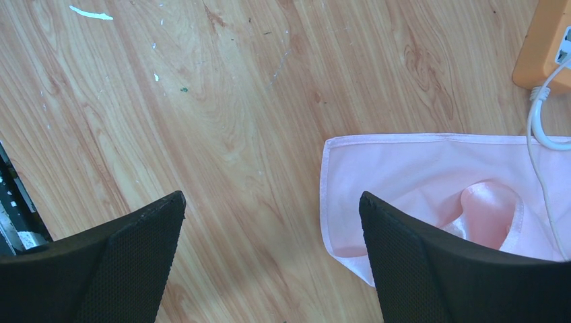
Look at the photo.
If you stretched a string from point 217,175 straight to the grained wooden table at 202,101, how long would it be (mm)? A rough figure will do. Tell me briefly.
The distance is about 67 mm.

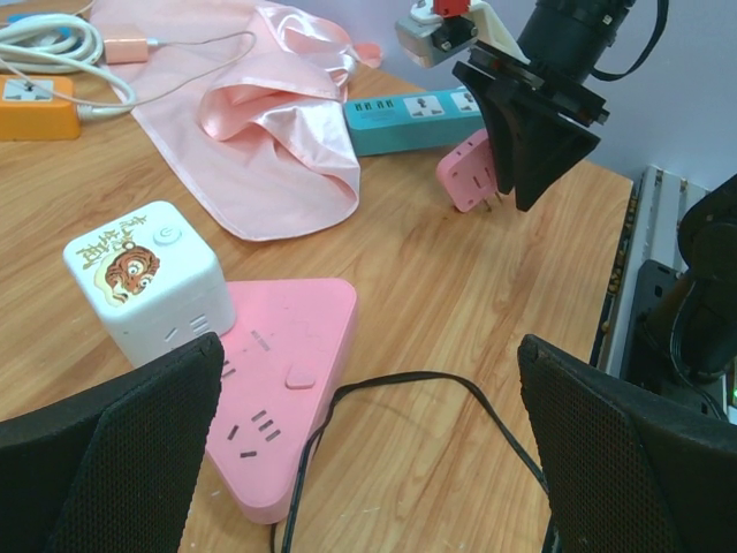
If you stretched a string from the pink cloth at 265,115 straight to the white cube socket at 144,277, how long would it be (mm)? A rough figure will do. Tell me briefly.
The distance is about 260 mm.

